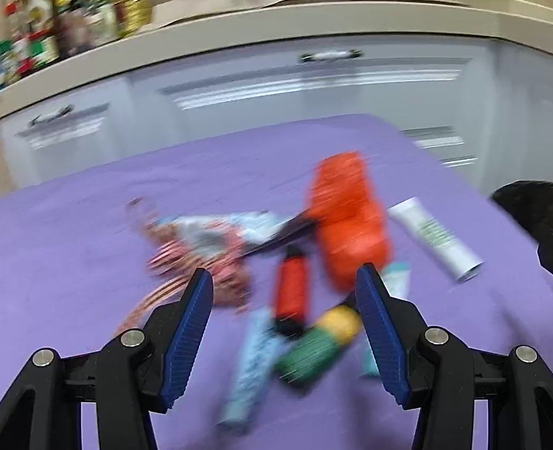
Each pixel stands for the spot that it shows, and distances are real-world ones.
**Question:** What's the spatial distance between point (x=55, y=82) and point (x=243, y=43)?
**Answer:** 39.9 cm.

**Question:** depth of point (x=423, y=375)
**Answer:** 6.8 cm.

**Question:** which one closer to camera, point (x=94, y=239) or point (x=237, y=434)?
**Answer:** Point (x=237, y=434).

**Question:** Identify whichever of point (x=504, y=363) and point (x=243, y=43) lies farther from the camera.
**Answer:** Point (x=243, y=43).

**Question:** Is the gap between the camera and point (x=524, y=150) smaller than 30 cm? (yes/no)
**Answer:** No.

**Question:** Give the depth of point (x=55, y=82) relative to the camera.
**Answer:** 49.7 cm.

